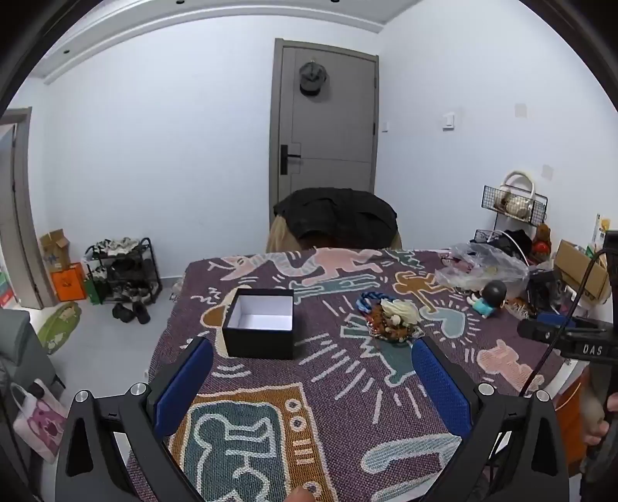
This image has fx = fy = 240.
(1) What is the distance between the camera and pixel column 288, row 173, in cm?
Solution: 171.9 centimetres from the camera.
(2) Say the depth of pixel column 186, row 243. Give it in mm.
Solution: Pixel column 186, row 243 sits about 1742 millimetres away.
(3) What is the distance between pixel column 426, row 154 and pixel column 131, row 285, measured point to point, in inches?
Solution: About 92.5 inches apart.
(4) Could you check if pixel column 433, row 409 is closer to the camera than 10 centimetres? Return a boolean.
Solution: False
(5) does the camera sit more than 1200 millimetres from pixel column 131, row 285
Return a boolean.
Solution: True
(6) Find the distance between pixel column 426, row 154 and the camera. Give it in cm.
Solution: Close to 122.2 centimetres.
